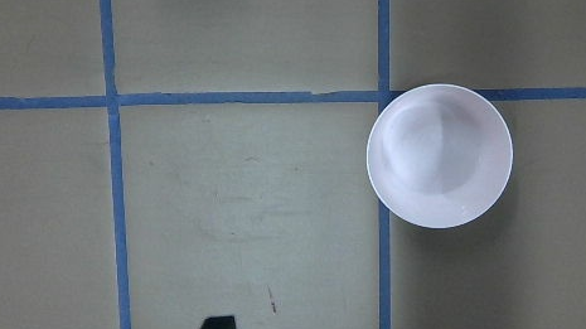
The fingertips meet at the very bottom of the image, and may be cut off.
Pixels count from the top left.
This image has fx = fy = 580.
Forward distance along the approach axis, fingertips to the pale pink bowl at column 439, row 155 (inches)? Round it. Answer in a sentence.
Moving straight along its axis, the tool tip reaches the level of the pale pink bowl at column 439, row 155 after 14 inches.
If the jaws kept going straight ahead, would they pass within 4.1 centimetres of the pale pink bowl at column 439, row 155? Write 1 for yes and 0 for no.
0
